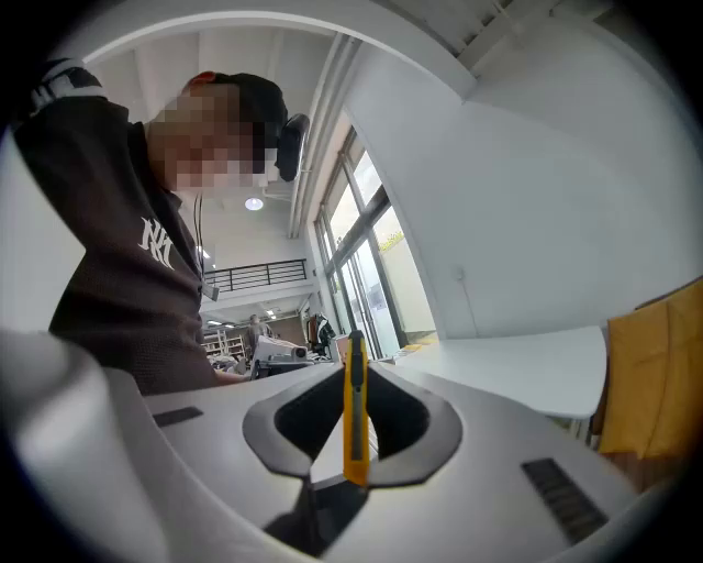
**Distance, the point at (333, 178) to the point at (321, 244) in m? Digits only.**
2.09

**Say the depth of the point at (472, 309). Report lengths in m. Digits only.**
1.13

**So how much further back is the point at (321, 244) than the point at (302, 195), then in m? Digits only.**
0.74

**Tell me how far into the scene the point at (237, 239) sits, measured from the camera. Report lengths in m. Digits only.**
5.55

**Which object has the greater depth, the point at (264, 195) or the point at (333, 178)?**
point at (264, 195)

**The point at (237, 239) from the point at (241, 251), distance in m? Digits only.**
0.54

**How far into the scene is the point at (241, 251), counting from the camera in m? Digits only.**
5.52

